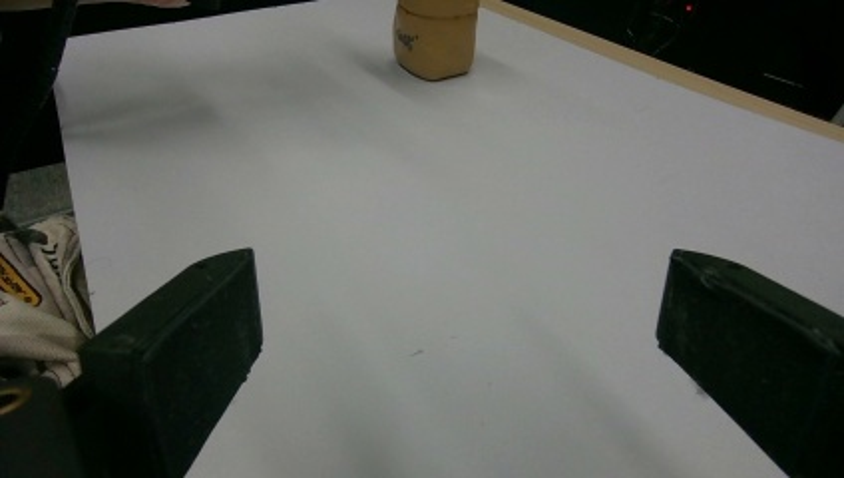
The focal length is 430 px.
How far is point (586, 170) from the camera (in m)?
0.308
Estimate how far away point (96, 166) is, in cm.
30.2
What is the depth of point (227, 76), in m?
0.416
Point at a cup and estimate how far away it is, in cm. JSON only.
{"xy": [434, 36], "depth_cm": 38.1}
